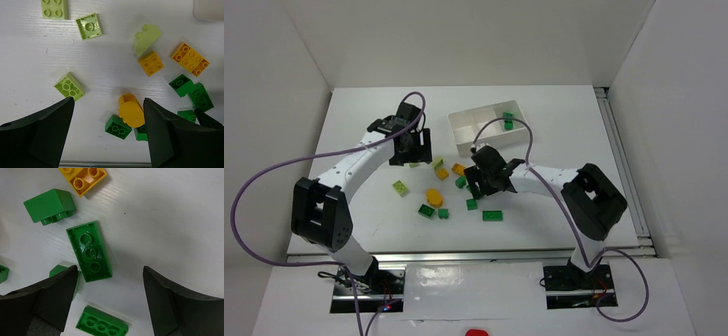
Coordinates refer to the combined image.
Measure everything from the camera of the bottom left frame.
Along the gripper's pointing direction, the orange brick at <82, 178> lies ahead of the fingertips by 45 mm.
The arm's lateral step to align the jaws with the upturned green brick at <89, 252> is 22 mm to the left.
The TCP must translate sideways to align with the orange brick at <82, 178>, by 23 mm to the left.
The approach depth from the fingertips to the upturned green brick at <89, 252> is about 14 mm.
